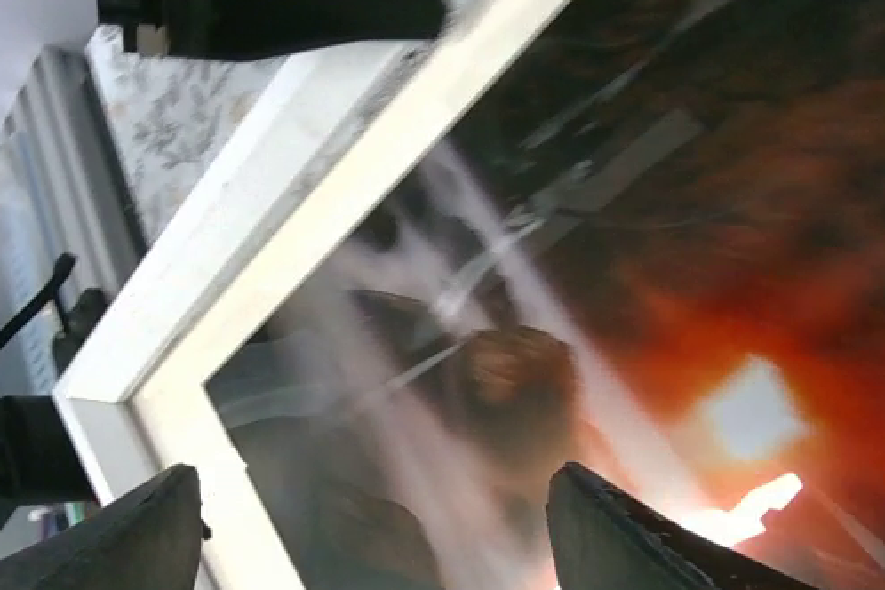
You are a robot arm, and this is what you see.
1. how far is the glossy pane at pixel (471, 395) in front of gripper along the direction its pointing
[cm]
7.9
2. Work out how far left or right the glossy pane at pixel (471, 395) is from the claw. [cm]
3.1 to the right
